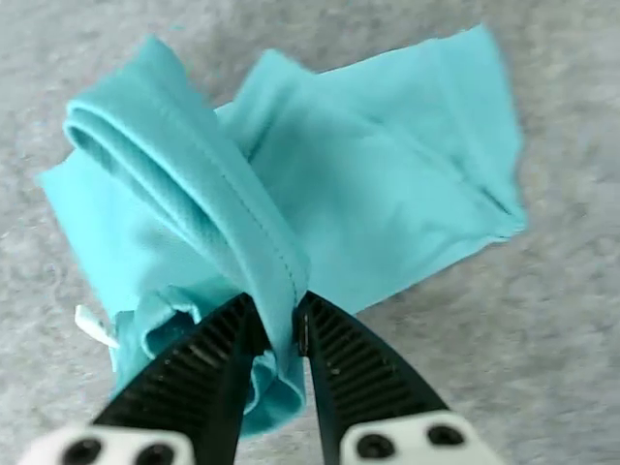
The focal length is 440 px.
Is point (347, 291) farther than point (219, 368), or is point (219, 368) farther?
point (347, 291)

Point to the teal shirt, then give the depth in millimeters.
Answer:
(387,173), 193 millimeters

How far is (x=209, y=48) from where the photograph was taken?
191 millimetres

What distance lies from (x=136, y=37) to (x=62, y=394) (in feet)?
0.580

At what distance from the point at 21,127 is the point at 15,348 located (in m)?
0.108

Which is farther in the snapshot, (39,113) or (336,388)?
(39,113)

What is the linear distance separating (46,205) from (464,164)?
0.624 feet

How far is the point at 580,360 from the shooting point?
22.6 cm

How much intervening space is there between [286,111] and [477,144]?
0.276 feet

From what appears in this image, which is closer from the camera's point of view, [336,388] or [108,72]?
[336,388]

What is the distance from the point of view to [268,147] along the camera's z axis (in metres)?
0.188

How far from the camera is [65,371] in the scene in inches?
8.72

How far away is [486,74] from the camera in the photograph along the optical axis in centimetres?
19.3

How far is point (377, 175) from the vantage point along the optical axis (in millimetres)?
193

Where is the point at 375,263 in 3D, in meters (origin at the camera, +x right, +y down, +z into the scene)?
(0.035, 0.016, 0.200)

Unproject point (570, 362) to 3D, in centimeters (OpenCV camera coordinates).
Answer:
(13.9, 6.9, 22.6)

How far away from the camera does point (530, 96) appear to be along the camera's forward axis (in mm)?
197

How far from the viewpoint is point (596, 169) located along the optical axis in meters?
0.205
